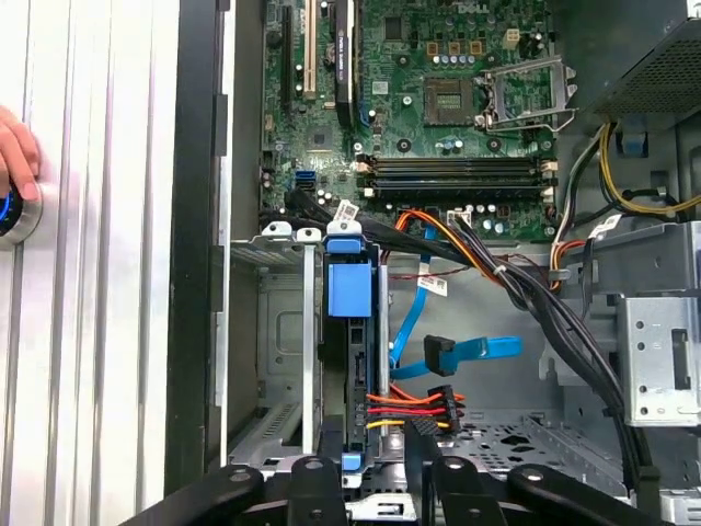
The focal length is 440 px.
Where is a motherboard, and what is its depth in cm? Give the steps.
Position in the image: (405, 104)
Opposite edges: (264, 111), (562, 122)
Size in the image = √((562 − 264)² + (122 − 111)²) = 298 px
Actual size ≈ 24.5 cm
Depth = focal length × actual size ÷ size in the image = 440 × 24.5 ÷ 298 = 36.2 cm
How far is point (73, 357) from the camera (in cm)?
38.1
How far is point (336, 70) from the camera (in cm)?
30.2
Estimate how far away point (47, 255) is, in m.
0.389
